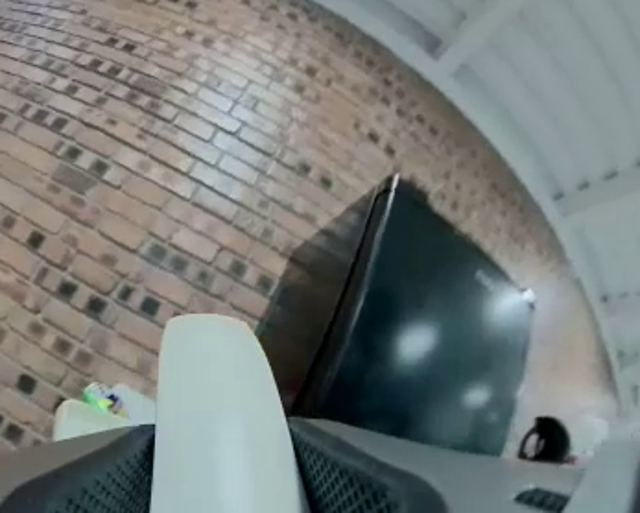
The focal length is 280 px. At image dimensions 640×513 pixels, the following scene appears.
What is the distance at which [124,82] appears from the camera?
0.630m

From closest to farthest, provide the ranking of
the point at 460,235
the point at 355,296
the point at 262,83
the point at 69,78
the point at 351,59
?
the point at 355,296 → the point at 460,235 → the point at 69,78 → the point at 262,83 → the point at 351,59

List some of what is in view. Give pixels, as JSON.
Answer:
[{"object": "white handset", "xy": [214, 502]}]

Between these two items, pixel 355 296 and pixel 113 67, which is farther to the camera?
pixel 113 67

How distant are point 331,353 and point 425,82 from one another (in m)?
1.561

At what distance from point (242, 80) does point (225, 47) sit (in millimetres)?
175

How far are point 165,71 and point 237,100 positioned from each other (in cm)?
25.0

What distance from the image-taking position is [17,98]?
448 mm

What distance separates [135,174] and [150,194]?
0.072 meters

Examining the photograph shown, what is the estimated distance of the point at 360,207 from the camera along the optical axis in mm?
474

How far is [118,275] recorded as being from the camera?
1.695 feet

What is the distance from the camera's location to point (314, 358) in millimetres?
333

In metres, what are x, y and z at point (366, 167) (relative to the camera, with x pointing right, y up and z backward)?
(0.164, 0.304, -0.986)

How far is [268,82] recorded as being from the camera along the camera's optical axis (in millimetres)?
881

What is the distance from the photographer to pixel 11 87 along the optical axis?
1.447 feet

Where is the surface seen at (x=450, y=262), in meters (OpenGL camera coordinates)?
(0.196, -0.007, -0.431)

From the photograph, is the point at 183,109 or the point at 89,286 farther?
the point at 183,109

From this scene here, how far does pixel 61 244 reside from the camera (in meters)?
0.458
